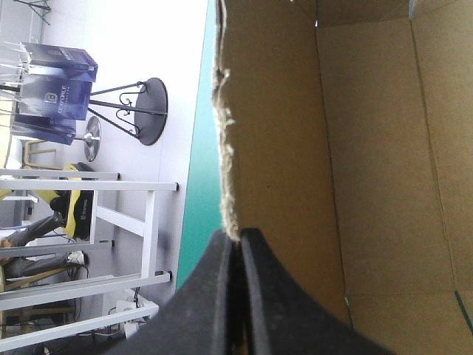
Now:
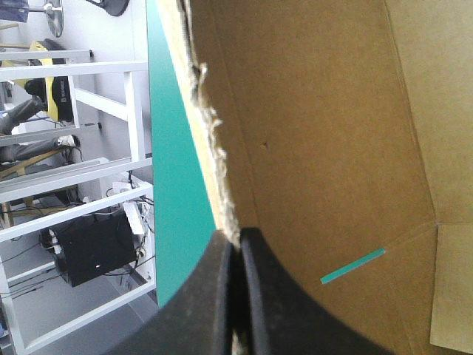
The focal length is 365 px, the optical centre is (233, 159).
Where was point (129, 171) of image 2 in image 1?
[136, 289]
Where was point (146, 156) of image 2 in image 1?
[156, 273]
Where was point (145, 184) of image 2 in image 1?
[150, 304]
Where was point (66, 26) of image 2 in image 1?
[100, 152]
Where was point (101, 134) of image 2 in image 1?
[113, 252]
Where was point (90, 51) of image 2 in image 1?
[118, 174]
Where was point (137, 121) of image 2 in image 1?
[152, 238]
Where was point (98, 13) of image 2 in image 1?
[132, 143]
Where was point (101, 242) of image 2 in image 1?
out of view
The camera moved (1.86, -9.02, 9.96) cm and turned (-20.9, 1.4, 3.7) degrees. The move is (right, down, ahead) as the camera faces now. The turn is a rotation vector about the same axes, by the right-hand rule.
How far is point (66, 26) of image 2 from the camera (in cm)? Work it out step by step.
Match in image 1: (100, 152)
Lens distortion: small
Without the rotation = (100, 152) rotated by (20.9, -1.4, -3.7) degrees = (75, 21)
Shift in x = 75 − 66 = 9 px, too small to triangulate
Depth by eye ≈ 290.5 cm
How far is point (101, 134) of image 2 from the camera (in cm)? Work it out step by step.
Match in image 1: (113, 252)
Lens distortion: small
Without the rotation = (113, 252) rotated by (20.9, -1.4, -3.7) degrees = (108, 125)
Shift in y = 125 − 134 = -9 px, too small to triangulate
Depth by eye ≈ 284.6 cm
